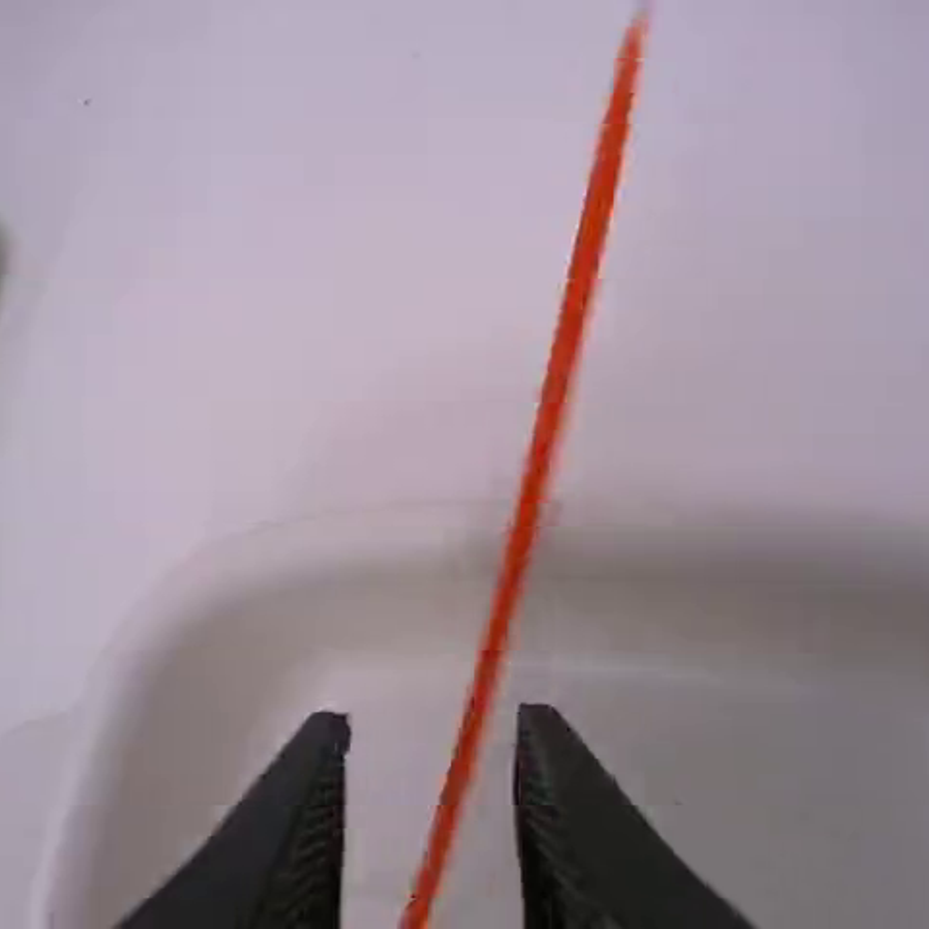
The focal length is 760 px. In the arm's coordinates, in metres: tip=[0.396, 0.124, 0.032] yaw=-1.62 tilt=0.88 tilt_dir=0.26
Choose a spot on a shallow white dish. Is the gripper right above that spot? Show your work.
Shallow white dish: pixel (811, 697)
Where the gripper would land: (554, 758)
Offset right in the picture ≈ 0.050 m
Offset up in the picture ≈ 0.009 m
Picture right, in the arm's axes = (cos(yaw), sin(yaw)) = (cos(-1.62), sin(-1.62)) = (-0.049, -0.999)
Picture up, in the arm's axes = (-sin(yaw), cos(yaw)) = (0.999, -0.049)
Move = offset right × picture right + offset up × picture up = 0.050 × (-0.049, -0.999) + 0.009 × (0.999, -0.049) = (0.007, -0.050) m
Goal = tip + move = (0.396, 0.124) + (0.007, -0.050) = (0.403, 0.074) m
Distance to move = √(0.007² + (-0.050)²) = 0.050 m
Lined up (within 0.02 m)? 0.050 ≥ 0.02, so no
